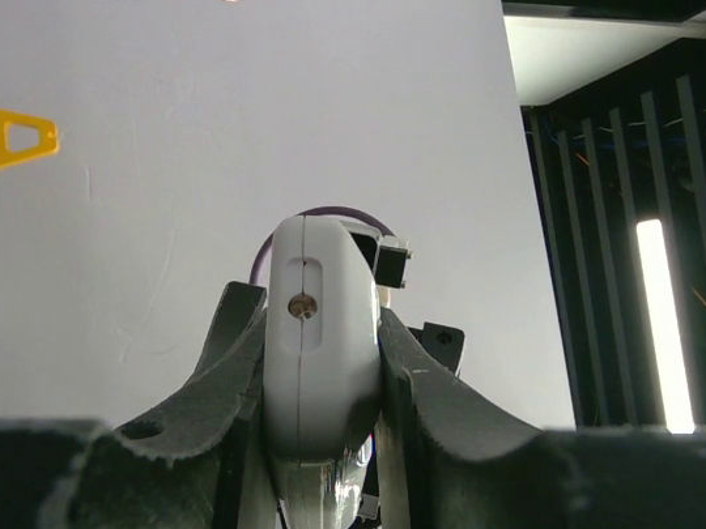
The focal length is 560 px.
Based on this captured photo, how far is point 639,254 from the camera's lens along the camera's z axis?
8.054 feet

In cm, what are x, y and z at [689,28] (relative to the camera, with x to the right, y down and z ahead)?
(122.4, -86.2, 204.5)

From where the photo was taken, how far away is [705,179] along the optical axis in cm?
231.3

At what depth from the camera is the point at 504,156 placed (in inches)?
40.26

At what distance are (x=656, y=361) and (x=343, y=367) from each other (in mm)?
2800

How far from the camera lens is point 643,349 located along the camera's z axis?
2.729 metres

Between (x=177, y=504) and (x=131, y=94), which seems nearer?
(x=177, y=504)

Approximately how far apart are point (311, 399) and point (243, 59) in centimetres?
86.2

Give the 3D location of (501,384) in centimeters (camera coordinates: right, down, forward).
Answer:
(25.3, 20.6, 97.8)

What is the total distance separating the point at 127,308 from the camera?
2.525ft

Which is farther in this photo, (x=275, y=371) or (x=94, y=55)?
(x=94, y=55)

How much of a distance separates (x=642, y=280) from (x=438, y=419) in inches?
109.41

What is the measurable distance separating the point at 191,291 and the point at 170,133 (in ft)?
0.769

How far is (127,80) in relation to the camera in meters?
0.799

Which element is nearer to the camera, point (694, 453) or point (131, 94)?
point (694, 453)

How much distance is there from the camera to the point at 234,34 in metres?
0.863

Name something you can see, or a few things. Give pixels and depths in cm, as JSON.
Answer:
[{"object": "remote control", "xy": [320, 303], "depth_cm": 9.9}]

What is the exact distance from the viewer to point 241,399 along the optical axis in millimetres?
88
